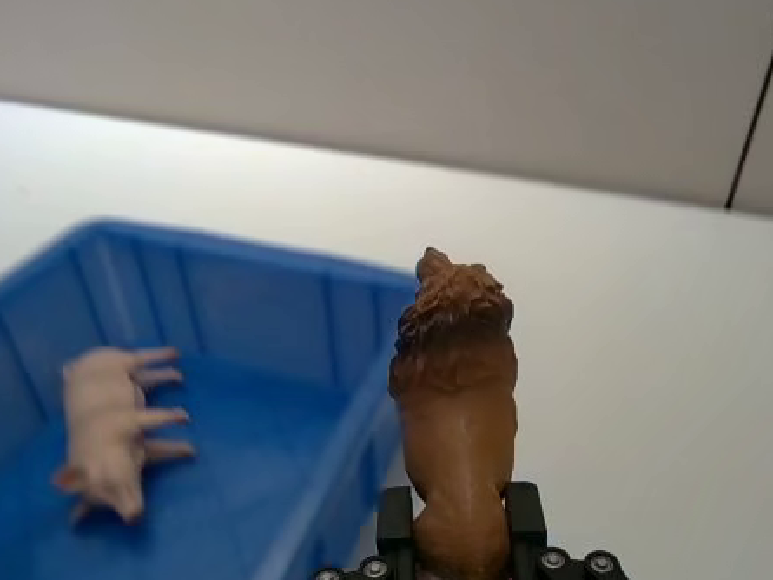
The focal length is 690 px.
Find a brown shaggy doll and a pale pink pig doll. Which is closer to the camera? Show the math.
Brown shaggy doll: at (454, 403), depth ≈ 16.9 cm
Pale pink pig doll: at (113, 435), depth ≈ 28.1 cm
Comparison: 16.9 < 28.1
Closer: brown shaggy doll
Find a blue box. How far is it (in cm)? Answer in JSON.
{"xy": [235, 304], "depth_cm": 32.5}
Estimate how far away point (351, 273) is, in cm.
29.7
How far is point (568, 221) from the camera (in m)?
0.484
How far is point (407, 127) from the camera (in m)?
0.542
